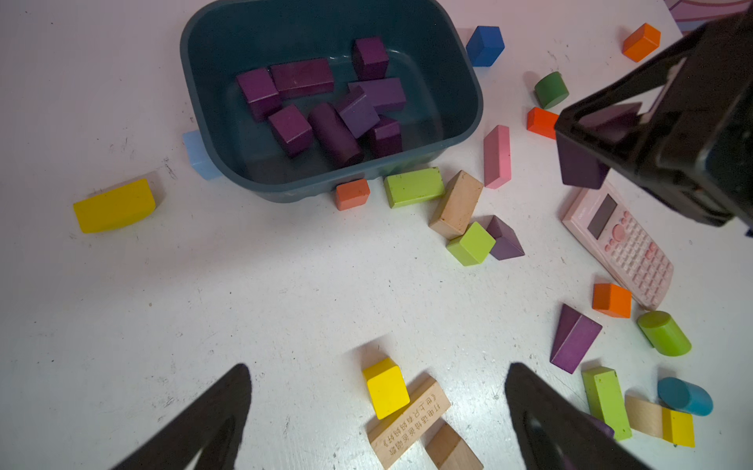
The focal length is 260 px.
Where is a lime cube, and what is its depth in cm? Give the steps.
Position in the image: (470, 244)
Opposite edges: (457, 260), (486, 231)
Apparent size = √((486 − 457)² + (260 − 231)²) = 41 px
True size ≈ 3.9 cm
Distance = focal length × true size ÷ apparent size = 260 × 3.9 ÷ 41 = 24.7 cm
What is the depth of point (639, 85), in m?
0.150
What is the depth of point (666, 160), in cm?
11.3
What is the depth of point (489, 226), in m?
0.290
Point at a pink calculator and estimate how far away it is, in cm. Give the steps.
Position in the image: (623, 248)
Opposite edges: (578, 193), (665, 295)
Apparent size = √((665 − 578)² + (295 − 193)²) = 134 px
True size ≈ 15.2 cm
Distance = focal length × true size ÷ apparent size = 260 × 15.2 ÷ 134 = 29.5 cm
